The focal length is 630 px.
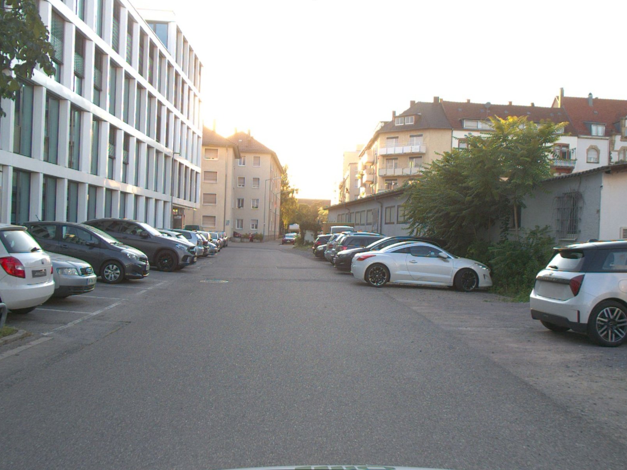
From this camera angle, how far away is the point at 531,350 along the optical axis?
8.41m

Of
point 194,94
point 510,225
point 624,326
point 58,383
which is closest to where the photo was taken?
point 58,383

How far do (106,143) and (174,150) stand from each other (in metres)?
18.7

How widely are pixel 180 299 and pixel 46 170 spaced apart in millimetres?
15601

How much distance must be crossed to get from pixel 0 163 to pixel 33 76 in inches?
619

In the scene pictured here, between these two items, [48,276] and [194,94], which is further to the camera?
[194,94]

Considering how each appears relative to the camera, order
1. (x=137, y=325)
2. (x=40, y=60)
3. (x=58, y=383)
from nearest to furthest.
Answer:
1. (x=58, y=383)
2. (x=40, y=60)
3. (x=137, y=325)

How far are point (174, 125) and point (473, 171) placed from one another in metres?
37.7

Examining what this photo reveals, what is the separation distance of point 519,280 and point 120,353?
13567mm

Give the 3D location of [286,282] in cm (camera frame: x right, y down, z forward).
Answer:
(-81, 135, 1889)

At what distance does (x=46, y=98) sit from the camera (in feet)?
86.0

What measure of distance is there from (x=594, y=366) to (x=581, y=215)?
10328mm

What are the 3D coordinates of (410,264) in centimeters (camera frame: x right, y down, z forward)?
(284, 82, 1865)

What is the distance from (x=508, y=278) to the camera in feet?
62.4

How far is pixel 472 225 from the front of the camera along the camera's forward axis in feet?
81.9

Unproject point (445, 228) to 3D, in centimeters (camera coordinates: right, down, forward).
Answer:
(502, -22, 2408)

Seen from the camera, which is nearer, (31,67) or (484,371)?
(484,371)

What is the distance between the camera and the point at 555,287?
32.0 ft

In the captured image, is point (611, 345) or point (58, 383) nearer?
point (58, 383)

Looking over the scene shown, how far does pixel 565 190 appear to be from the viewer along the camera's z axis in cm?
1789

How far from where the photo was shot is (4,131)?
22974 mm

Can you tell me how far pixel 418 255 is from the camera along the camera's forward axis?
18.7 meters

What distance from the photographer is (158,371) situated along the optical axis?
22.3 ft
